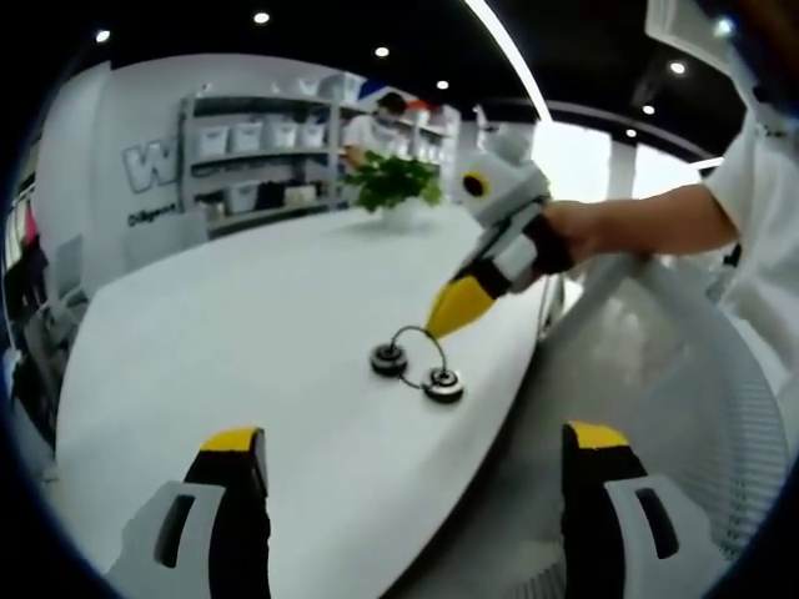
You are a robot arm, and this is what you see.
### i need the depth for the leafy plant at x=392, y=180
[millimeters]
851 mm or so.

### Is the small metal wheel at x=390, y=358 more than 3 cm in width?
Yes.

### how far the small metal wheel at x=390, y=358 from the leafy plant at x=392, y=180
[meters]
The distance is about 0.750 m.

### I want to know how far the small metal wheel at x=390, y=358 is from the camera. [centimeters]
29.1 cm.

